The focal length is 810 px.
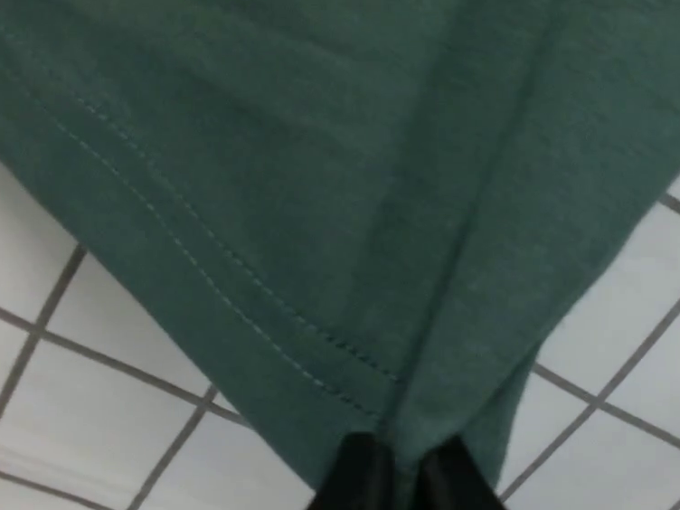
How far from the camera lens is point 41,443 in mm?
201

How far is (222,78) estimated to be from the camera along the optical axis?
14.8 centimetres

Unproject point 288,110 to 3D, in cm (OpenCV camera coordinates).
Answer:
(-0.9, -2.6, 14.9)

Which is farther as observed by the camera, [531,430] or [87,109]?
[531,430]

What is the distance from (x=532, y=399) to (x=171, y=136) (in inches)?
4.08

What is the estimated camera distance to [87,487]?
208 mm

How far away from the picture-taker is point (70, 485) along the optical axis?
0.208 m

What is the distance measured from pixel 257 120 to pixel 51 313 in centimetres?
7.0

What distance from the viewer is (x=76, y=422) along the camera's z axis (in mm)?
199

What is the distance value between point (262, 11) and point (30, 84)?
1.77 inches

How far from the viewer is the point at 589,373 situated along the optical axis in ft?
0.625

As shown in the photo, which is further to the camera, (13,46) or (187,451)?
(187,451)

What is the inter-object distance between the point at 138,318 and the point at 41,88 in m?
0.056

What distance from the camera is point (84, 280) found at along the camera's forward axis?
0.181 meters

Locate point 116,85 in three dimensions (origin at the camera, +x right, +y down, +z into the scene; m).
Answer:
(-0.040, -0.030, 0.151)

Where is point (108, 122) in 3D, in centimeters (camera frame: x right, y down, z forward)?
(-4.2, -2.4, 15.4)

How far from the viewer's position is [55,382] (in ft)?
0.633

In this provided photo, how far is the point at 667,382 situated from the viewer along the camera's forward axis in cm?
19.1

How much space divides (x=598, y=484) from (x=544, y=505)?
0.015m

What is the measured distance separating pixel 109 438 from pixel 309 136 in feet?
0.319

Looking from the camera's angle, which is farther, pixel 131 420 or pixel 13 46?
pixel 131 420
